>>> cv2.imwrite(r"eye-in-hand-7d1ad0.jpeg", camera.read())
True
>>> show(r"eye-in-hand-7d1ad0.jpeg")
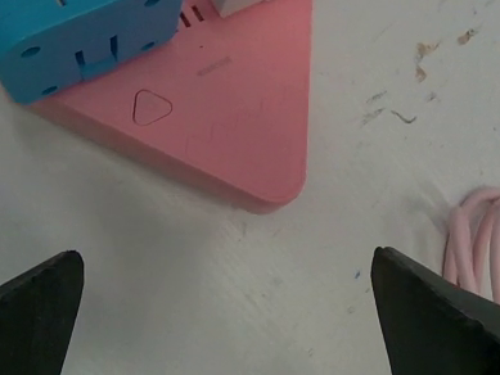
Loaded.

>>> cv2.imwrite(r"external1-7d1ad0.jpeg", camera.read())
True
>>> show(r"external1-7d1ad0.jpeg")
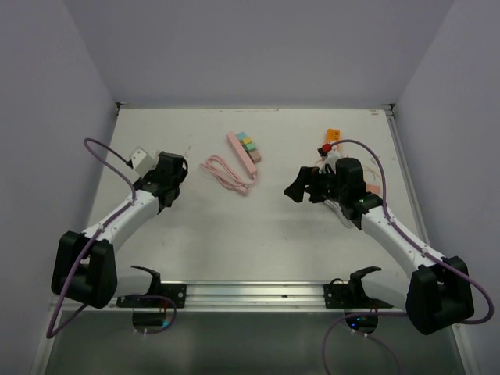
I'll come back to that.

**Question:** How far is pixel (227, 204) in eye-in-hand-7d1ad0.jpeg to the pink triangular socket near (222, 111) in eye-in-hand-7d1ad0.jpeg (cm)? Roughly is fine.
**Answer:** About 6cm

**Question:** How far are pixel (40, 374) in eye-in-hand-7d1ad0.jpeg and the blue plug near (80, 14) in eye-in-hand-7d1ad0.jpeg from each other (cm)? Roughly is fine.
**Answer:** About 9cm

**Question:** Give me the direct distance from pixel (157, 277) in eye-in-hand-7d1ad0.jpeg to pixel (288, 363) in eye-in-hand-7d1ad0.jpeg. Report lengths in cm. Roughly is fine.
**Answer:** About 8cm

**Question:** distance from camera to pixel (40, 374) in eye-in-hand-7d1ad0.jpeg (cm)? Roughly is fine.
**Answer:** About 12cm

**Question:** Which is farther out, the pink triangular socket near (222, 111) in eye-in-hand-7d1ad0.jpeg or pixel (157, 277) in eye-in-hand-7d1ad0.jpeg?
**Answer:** Pixel (157, 277) in eye-in-hand-7d1ad0.jpeg

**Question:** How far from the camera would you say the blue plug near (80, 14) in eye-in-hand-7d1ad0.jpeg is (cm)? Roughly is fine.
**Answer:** About 14cm

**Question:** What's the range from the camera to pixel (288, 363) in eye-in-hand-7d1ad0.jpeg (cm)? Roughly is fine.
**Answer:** About 25cm

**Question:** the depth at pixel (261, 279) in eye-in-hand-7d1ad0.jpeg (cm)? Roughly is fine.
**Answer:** About 25cm

